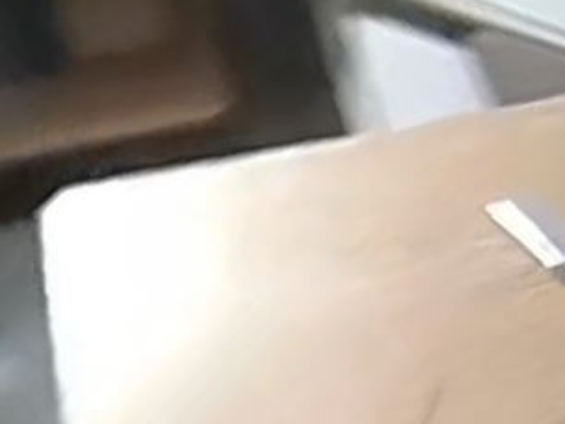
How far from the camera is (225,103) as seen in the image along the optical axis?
1946mm

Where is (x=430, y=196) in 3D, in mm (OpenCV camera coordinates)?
(83, -9, 824)

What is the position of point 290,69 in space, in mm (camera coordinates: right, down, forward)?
(11, -186, 1925)

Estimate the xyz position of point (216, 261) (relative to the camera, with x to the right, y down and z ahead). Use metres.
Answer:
(-0.035, 0.027, 0.801)

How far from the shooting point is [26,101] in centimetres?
200.3

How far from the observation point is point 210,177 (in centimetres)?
85.5

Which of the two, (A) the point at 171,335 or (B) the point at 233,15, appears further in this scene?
(B) the point at 233,15

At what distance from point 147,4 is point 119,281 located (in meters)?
1.113

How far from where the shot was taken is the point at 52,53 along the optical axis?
6.390 ft

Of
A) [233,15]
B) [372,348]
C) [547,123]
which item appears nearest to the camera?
[372,348]

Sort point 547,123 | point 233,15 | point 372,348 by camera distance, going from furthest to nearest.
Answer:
point 233,15 → point 547,123 → point 372,348

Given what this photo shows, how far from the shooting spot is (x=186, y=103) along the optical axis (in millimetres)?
1977

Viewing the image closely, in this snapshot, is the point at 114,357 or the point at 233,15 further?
the point at 233,15

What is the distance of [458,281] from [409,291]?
0.027 m

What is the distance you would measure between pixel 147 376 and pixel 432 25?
0.895 m

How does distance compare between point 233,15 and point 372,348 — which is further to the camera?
point 233,15

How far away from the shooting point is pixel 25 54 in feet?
6.426

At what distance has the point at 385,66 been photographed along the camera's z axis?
163.2 cm

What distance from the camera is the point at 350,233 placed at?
813 millimetres

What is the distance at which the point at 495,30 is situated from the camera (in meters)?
1.542

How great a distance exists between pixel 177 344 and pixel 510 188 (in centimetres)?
20.9

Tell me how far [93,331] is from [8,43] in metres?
1.222
